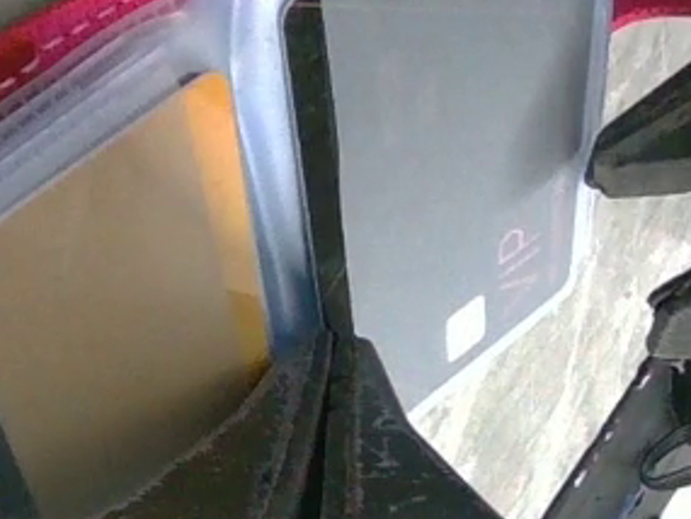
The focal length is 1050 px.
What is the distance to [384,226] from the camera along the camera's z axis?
5.49 inches

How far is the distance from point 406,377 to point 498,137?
40 mm

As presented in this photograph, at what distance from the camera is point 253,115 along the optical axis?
0.368 feet

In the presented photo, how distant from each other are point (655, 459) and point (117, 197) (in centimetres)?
31.0

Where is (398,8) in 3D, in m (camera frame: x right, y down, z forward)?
(0.006, -0.029, 0.122)

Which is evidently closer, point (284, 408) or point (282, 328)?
point (284, 408)

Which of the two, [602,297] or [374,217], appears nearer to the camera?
[374,217]

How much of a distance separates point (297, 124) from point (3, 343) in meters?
0.04

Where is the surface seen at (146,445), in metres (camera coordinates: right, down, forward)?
(-0.022, 0.021, 0.117)

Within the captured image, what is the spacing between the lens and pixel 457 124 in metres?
0.14

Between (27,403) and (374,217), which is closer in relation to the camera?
(27,403)

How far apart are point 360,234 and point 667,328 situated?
46 mm

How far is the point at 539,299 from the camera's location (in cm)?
18.5

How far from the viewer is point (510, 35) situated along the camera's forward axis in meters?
0.14

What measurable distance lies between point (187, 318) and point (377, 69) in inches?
1.45

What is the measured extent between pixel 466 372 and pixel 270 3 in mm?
86

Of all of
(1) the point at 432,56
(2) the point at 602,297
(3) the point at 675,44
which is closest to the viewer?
(1) the point at 432,56

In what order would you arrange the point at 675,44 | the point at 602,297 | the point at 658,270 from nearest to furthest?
1. the point at 675,44
2. the point at 602,297
3. the point at 658,270

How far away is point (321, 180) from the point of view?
0.12m

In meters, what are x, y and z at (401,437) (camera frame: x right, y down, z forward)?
(0.005, 0.017, 0.102)

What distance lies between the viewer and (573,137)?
16.8 cm

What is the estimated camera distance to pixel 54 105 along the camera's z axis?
0.315 ft

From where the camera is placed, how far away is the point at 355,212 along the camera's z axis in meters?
0.13
